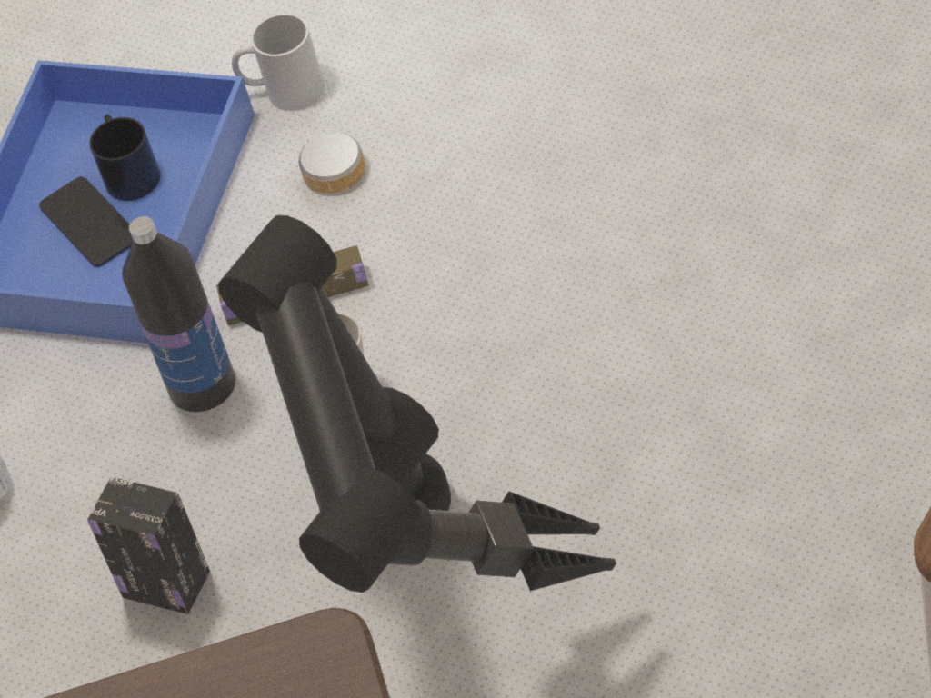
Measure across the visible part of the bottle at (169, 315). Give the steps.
Real size ≈ 8.6 cm
Endpoints: (142, 326), (208, 300)
Size in the image = sqrt((208 - 142)^2 + (326 - 300)^2) = 71 px
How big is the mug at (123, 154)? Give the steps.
Real size ≈ 11.9 cm
Endpoints: (108, 113), (139, 198)
Size in the image = sqrt((139 - 108)^2 + (198 - 113)^2) = 90 px
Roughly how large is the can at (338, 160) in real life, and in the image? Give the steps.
Real size ≈ 8.5 cm
Endpoints: (301, 173), (362, 153)
Size in the image = sqrt((362 - 301)^2 + (173 - 153)^2) = 64 px
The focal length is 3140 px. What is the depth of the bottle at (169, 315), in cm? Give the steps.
Depth = focal length * real size / size in the image = 3140 * 8.6 / 71 = 380.3 cm
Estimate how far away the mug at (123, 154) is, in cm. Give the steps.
Depth = focal length * real size / size in the image = 3140 * 11.9 / 90 = 415.2 cm
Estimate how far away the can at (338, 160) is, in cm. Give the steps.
Depth = focal length * real size / size in the image = 3140 * 8.5 / 64 = 417.0 cm
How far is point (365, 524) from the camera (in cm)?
336.4
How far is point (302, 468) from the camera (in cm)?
387.1
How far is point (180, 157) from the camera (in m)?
4.23
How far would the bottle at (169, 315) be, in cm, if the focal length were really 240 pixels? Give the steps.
Depth = focal length * real size / size in the image = 240 * 8.6 / 71 = 29.1 cm
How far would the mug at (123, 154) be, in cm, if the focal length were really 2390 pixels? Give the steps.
Depth = focal length * real size / size in the image = 2390 * 11.9 / 90 = 316.0 cm
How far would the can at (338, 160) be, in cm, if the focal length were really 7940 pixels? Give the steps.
Depth = focal length * real size / size in the image = 7940 * 8.5 / 64 = 1054.5 cm
